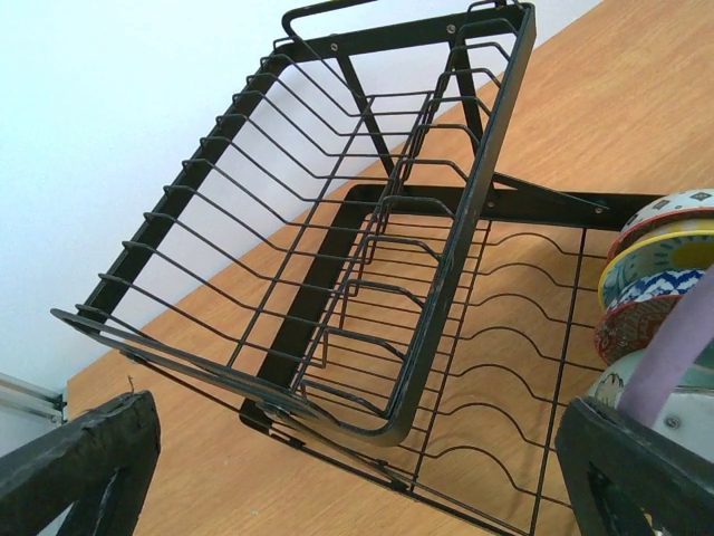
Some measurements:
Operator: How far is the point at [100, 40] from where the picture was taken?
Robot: 37.9 centimeters
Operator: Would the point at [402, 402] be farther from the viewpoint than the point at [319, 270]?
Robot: no
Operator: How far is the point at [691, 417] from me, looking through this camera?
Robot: 17.0 centimeters
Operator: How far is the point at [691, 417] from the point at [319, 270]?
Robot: 36.8 centimeters
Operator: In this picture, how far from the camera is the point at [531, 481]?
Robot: 33.8 centimeters
